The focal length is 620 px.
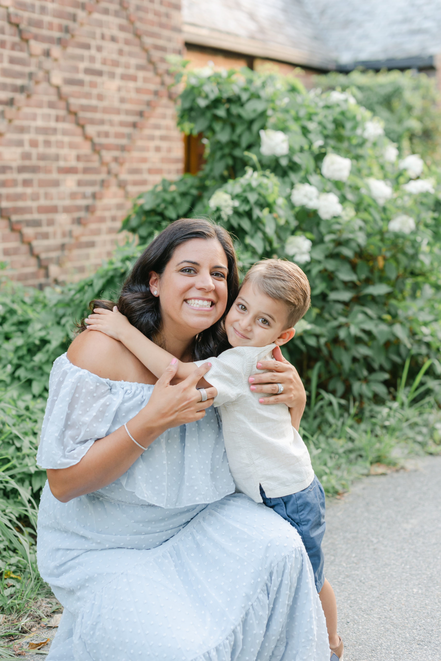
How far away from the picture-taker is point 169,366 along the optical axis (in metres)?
1.89

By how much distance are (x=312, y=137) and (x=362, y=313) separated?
1295mm

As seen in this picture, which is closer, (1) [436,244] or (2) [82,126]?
(1) [436,244]

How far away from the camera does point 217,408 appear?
2107 mm

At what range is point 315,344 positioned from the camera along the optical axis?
3820mm

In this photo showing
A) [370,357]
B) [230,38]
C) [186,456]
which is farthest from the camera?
[230,38]

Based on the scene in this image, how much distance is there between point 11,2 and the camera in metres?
4.58

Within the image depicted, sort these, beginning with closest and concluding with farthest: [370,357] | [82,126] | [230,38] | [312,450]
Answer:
1. [312,450]
2. [370,357]
3. [82,126]
4. [230,38]

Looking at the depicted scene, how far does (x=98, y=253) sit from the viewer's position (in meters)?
5.63

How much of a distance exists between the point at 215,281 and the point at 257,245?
1688mm

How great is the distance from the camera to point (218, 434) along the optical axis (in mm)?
2088

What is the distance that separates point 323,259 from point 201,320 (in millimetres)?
2100

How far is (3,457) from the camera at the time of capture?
9.03 ft

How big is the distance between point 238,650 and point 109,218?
4.59m

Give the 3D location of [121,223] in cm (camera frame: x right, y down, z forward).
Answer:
(-94, -101, 586)

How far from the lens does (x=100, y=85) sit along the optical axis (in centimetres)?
545

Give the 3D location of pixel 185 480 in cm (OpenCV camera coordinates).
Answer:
(-11, 47, 195)

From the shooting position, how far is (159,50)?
596cm

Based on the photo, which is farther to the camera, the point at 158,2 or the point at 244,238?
the point at 158,2

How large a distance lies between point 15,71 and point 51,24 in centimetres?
54

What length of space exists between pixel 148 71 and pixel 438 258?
3295 mm

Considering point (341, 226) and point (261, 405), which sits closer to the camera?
point (261, 405)

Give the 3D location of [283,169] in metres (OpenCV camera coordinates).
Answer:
(0.43, -1.09, 4.23)
